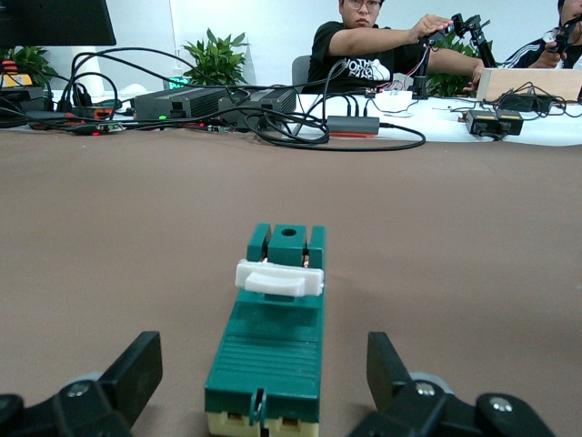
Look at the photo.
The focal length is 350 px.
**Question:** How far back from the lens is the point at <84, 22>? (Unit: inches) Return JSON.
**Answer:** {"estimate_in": 28.1}

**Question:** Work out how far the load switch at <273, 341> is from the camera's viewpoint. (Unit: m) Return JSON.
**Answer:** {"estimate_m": 0.148}

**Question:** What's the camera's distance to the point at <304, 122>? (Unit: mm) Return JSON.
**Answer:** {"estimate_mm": 645}

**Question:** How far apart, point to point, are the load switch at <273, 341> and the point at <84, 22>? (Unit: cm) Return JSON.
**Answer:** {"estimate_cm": 84.0}

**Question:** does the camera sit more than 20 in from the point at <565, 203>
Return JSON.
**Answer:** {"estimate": false}

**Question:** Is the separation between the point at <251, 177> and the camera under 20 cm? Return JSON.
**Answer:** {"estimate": false}

